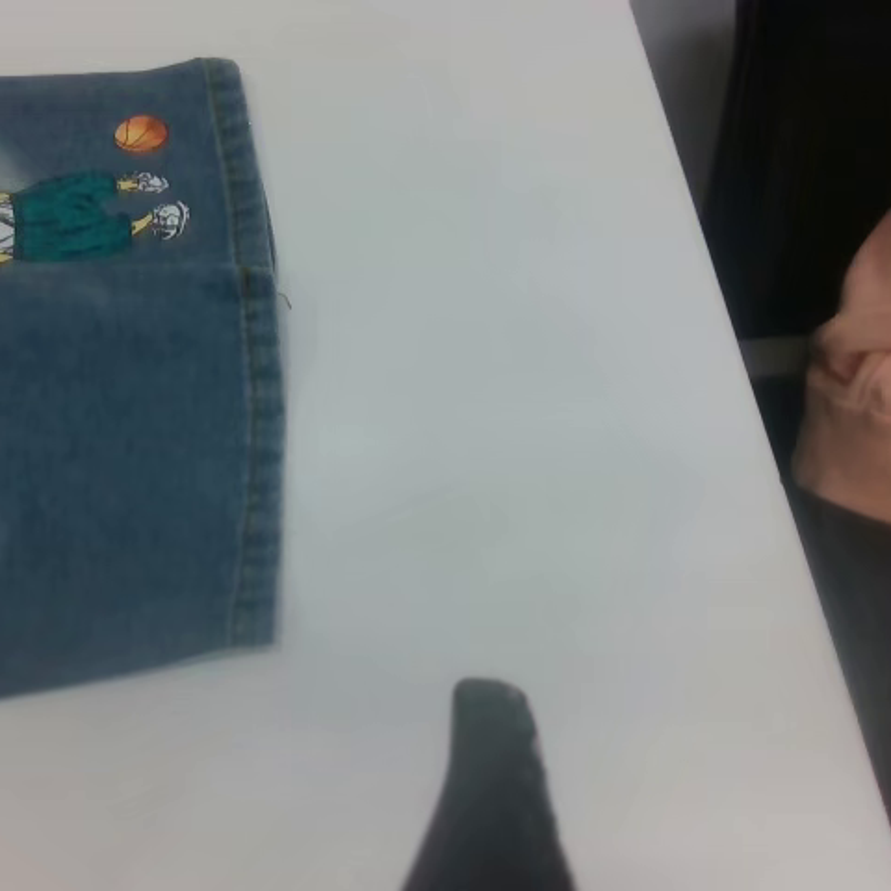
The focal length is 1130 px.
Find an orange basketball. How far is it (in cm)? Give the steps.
Pixel: (142, 134)
Endpoints: (116, 134), (166, 134)
Size in the image = 166 - 116 = 50 px
True size ≈ 2.7 cm
Distance = focal length × true size / size in the image = 1130 × 2.7 / 50 = 61.0 cm
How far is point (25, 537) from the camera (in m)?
0.47
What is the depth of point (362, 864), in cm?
39.5
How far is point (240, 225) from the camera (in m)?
0.56
